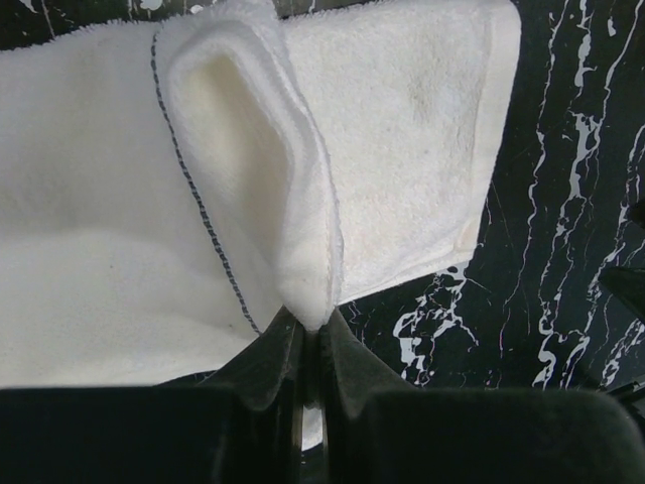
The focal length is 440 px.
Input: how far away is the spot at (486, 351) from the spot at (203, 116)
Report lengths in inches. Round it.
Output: 12 inches
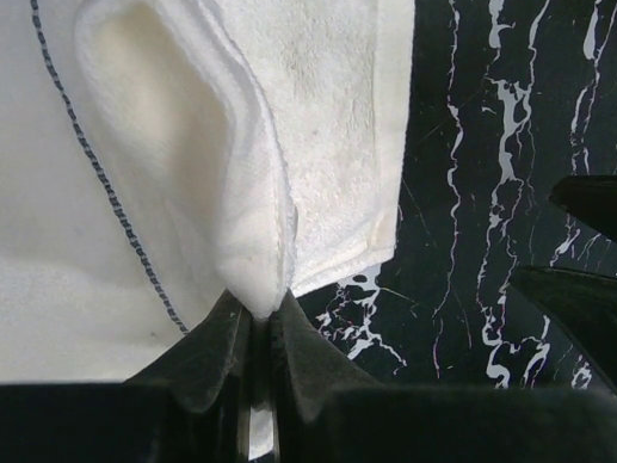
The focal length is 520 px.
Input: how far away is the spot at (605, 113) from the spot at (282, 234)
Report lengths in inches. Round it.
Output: 11 inches
